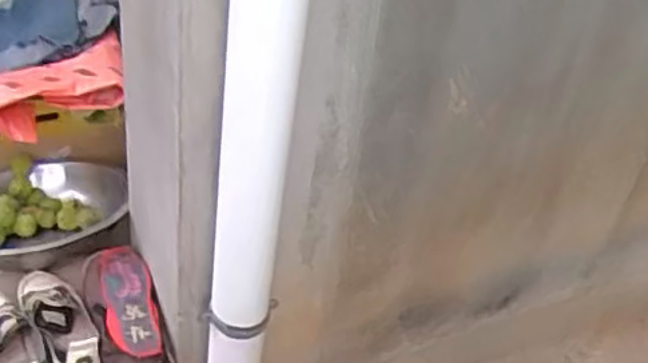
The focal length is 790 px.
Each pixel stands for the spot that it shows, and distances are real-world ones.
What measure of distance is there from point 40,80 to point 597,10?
0.83 meters

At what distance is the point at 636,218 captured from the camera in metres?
1.33

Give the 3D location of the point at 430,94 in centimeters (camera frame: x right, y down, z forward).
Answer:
(13.8, -11.3, 103.5)

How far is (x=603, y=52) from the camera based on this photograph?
43.99 inches

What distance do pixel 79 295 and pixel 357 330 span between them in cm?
44.4

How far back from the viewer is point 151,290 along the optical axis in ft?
3.94

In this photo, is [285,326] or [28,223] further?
[28,223]

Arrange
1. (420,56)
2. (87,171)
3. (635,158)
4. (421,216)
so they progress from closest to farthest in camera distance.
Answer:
(420,56)
(421,216)
(635,158)
(87,171)

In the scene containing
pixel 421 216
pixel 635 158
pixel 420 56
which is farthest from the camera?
pixel 635 158

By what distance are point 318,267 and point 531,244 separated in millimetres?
394

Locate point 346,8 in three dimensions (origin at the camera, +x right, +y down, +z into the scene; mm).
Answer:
(24, -184, 848)

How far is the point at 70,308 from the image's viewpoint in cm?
115.6

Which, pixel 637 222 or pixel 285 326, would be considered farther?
pixel 637 222

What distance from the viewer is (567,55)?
1.09 m

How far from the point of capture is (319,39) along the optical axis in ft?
2.76

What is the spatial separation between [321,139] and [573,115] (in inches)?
16.99

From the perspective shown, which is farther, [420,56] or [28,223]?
[28,223]

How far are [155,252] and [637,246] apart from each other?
0.82m

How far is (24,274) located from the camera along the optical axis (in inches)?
48.19

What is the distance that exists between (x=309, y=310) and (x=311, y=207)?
217 millimetres

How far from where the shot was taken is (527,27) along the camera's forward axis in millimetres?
1038

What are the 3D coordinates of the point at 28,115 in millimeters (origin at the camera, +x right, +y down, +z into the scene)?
(-481, -108, 1270)

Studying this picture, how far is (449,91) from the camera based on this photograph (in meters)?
1.04
